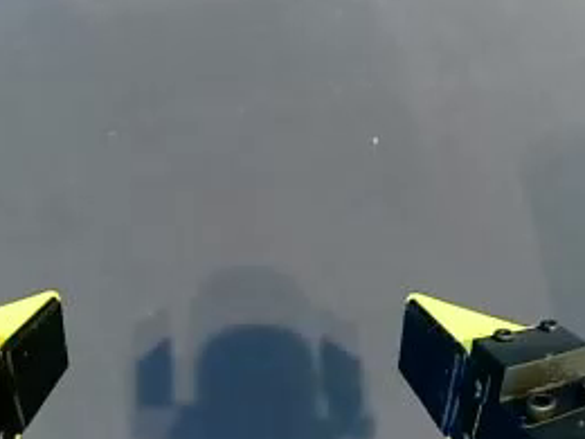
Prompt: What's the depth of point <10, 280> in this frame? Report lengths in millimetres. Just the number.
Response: 261

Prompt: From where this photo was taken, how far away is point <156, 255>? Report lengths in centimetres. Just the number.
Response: 27.2

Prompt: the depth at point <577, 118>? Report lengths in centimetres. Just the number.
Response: 30.9

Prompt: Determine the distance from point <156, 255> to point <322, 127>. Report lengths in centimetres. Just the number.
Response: 12.9

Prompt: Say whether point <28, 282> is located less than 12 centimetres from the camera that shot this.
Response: No.

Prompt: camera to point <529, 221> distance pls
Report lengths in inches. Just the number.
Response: 11.5

